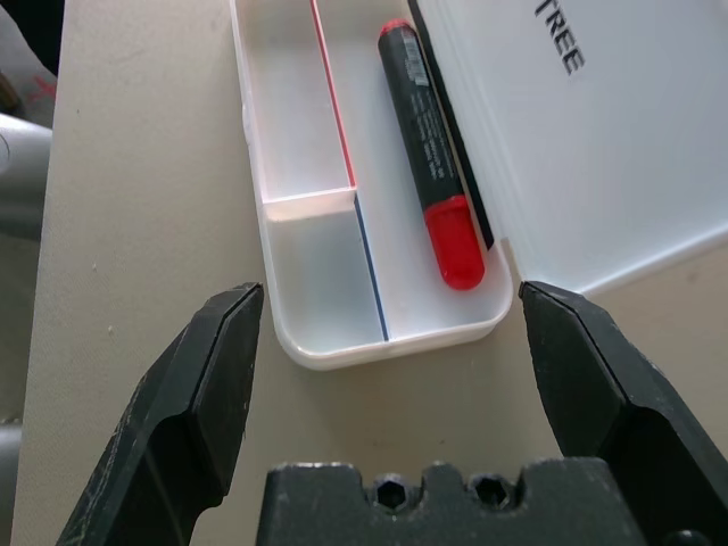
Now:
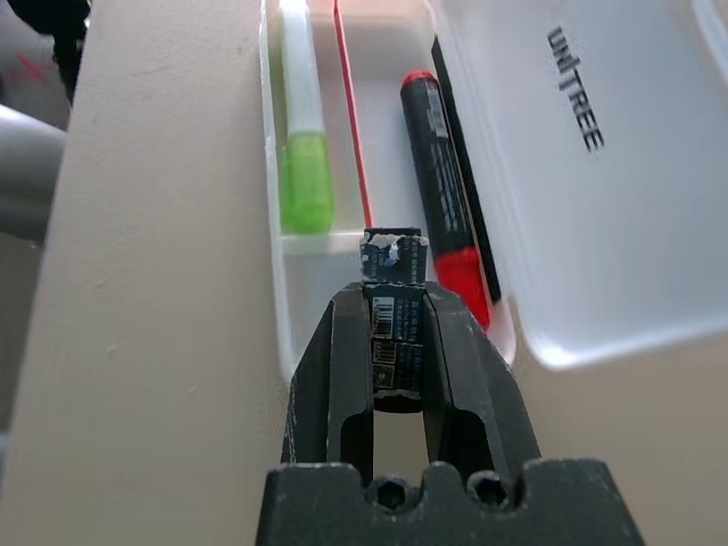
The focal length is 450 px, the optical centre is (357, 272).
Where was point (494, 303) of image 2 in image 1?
[488, 248]
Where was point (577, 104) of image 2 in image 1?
[554, 26]
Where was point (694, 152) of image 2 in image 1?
[674, 50]
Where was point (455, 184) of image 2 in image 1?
[439, 131]
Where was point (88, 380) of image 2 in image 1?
[91, 359]
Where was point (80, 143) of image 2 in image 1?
[65, 135]
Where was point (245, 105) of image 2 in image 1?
[222, 79]
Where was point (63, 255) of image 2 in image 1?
[58, 243]
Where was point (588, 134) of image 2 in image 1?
[567, 56]
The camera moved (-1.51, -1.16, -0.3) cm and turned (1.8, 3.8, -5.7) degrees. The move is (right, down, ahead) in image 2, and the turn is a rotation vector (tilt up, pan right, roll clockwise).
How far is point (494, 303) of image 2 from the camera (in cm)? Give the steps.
Same point in image 1: (488, 248)
Lens distortion: small
With the camera's turn undone = (488, 248) rotated by (-1.8, -3.8, 5.7) degrees = (457, 274)
Disparity in x = 457 − 494 = -37 px
Pixels from centre = 457 − 357 = 100 px
Depth = (focal length × move right − pixels from centre × move ahead) / disparity = (450 × (-1.51) − 100 × (-0.3)) / (-37) = (-679.5 − (-30)) / (-37) = -649.5 / (-37) = 17.6 cm
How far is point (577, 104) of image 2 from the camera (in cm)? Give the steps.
Same point in image 1: (554, 26)
Lens distortion: small
With the camera's turn undone = (554, 26) rotated by (-1.8, -3.8, 5.7) degrees = (538, 69)
Disparity in x = 538 − 577 = -39 px
Pixels from centre = 538 − 357 = 181 px
Depth = (focal length × move right − pixels from centre × move ahead) / disparity = (450 × (-1.51) − 181 × (-0.3)) / (-39) = (-679.5 − (-54.3)) / (-39) = -625.2 / (-39) = 16.0 cm
